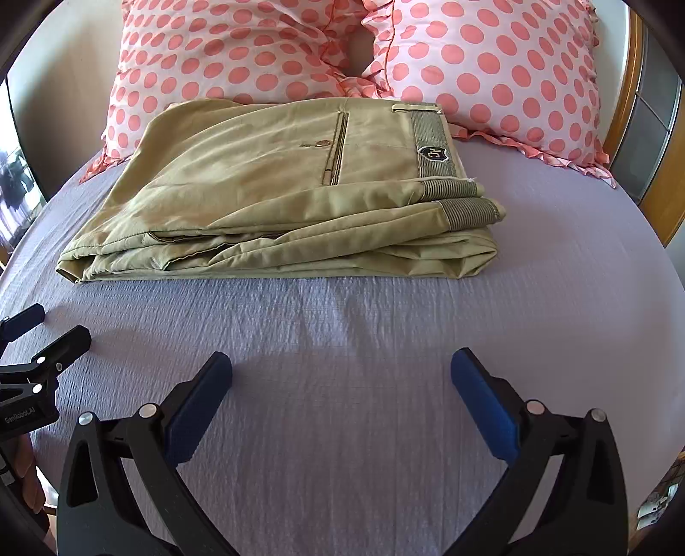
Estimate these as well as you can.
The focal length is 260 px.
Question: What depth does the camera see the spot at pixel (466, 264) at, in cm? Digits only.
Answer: 13

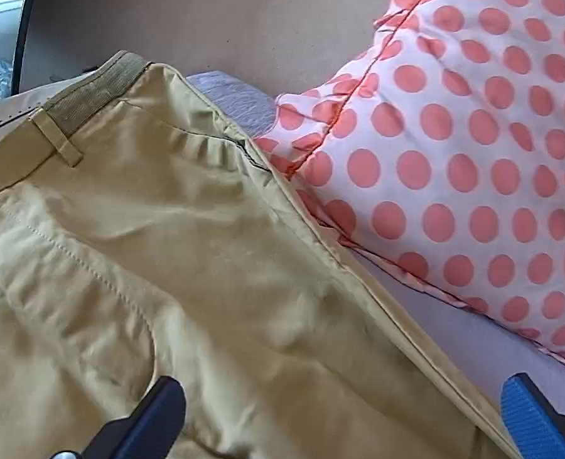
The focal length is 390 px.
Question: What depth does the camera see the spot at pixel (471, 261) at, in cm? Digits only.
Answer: 28

